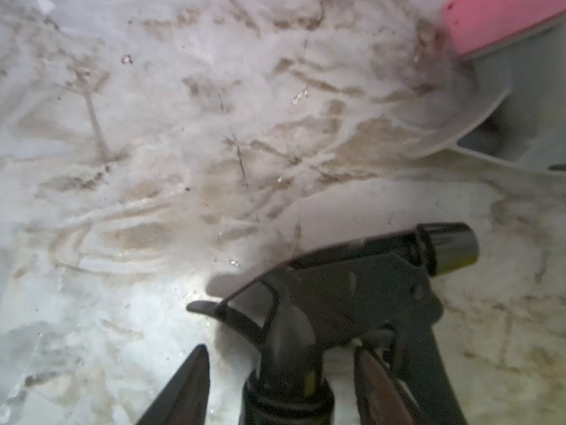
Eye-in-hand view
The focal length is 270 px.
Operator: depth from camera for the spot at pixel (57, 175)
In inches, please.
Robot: ~4.1 in
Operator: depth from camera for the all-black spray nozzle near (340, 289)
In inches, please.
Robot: ~3.3 in
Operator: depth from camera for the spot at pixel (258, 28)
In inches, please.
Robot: ~3.6 in
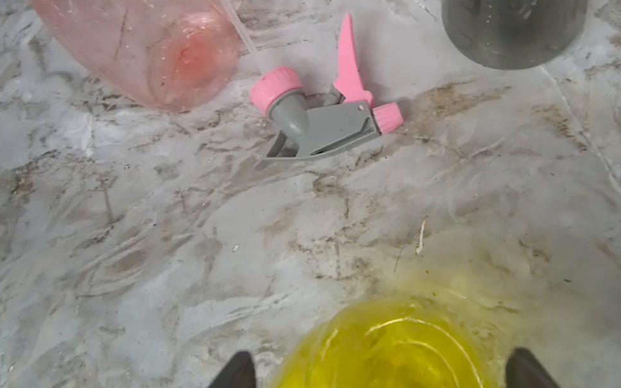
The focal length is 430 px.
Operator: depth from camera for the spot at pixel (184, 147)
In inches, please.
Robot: ~11.9 in
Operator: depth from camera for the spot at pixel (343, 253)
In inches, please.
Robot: ~9.6 in
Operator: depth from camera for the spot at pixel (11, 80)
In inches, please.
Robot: ~15.1 in
